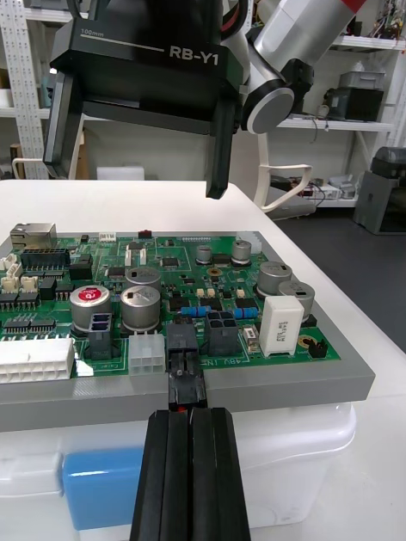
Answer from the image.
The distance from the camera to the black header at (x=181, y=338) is 13.3 cm.
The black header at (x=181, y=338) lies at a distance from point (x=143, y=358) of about 1.6 cm.
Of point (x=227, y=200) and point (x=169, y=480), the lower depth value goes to point (x=169, y=480).
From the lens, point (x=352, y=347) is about 15.1 cm away.
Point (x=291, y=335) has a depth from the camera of 14.0 cm.
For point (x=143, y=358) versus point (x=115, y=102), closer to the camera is point (x=143, y=358).
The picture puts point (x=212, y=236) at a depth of 26.3 cm.
